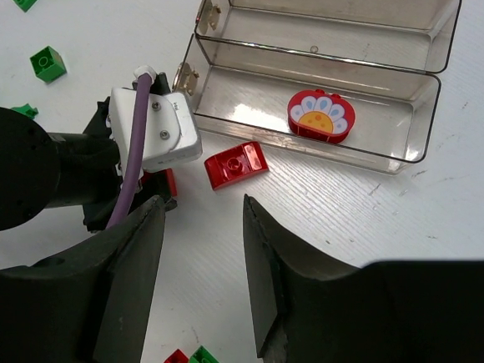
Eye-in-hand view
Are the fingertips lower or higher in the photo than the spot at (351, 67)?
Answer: lower
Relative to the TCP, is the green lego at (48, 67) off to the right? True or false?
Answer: false
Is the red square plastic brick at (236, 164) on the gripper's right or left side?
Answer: right
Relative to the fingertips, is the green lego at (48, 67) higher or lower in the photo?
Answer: higher
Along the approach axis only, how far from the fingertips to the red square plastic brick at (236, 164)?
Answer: around 13.6 cm
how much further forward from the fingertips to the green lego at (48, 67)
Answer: around 27.7 cm
